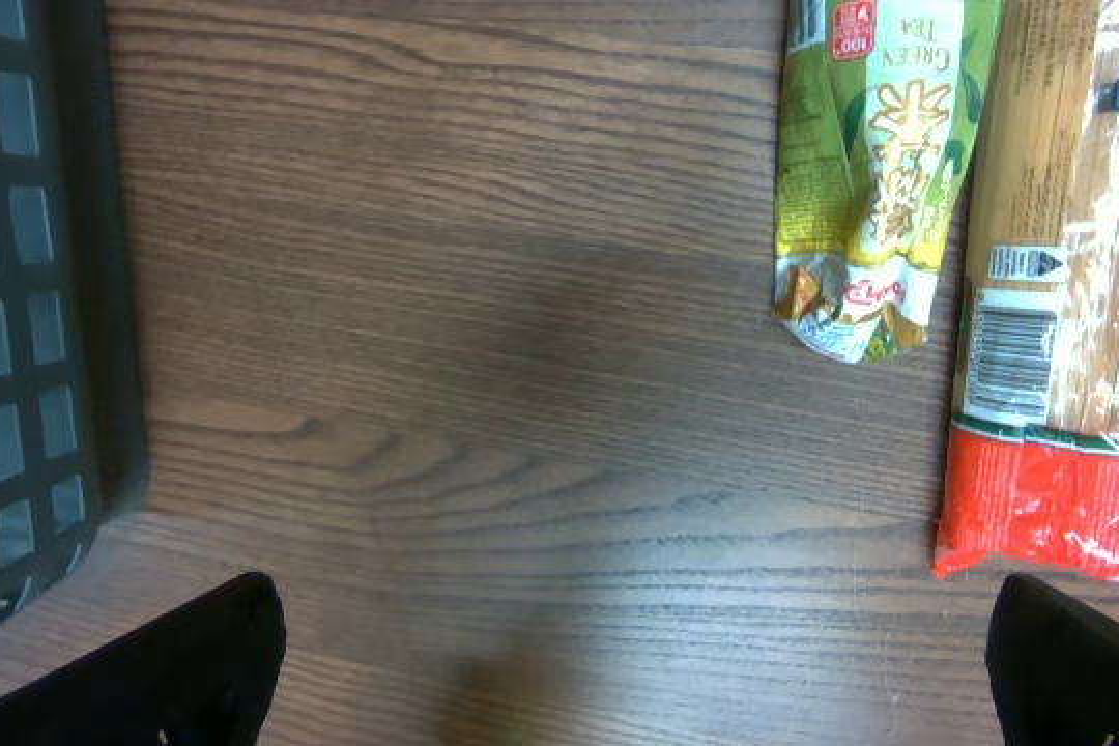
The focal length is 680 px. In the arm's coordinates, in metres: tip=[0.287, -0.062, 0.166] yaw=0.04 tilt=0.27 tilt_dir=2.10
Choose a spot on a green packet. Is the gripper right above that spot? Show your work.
Green packet: pixel (885, 69)
Going straight down, the gripper lands at: (681, 365)
Offset right in the picture ≈ 0.058 m
Offset up in the picture ≈ 0.098 m
Picture right, in the arm's axes = (cos(yaw), sin(yaw)) = (cos(0.04), sin(0.04)) = (0.999, 0.040)
Picture up, in the arm's axes = (-sin(yaw), cos(yaw)) = (-0.040, 0.999)
Move = offset right × picture right + offset up × picture up = 0.058 × (0.999, 0.040) + 0.098 × (-0.040, 0.999) = (0.054, 0.100) m
Target = tip + move = (0.287, -0.062) + (0.054, 0.100) = (0.341, 0.038) m
Length of the move = √(0.054² + 0.100²) = 0.114 m
Lined up (within 0.02 m)? 0.114 ≥ 0.02, so no
